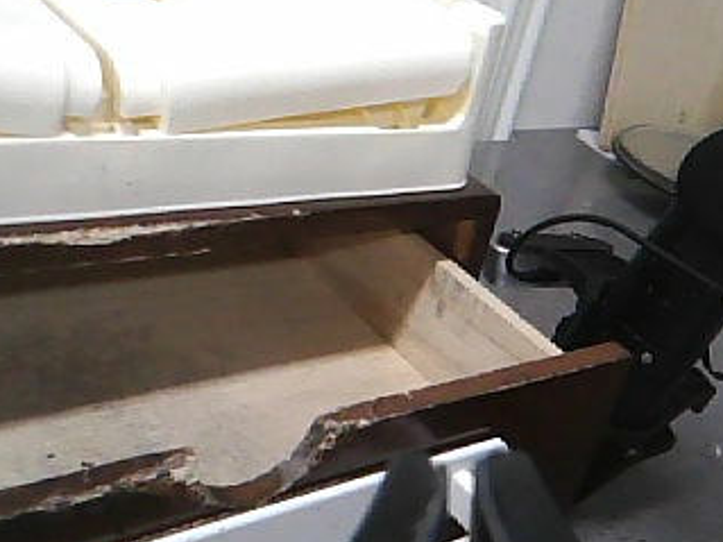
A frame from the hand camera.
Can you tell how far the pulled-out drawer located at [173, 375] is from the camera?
44.3 cm

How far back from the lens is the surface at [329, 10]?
41.8 cm

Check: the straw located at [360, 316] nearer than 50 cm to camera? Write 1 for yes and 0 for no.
no straw in view

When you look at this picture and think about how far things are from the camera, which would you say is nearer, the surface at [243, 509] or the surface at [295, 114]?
the surface at [243, 509]

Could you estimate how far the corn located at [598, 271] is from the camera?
not in view

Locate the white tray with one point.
[105, 57]

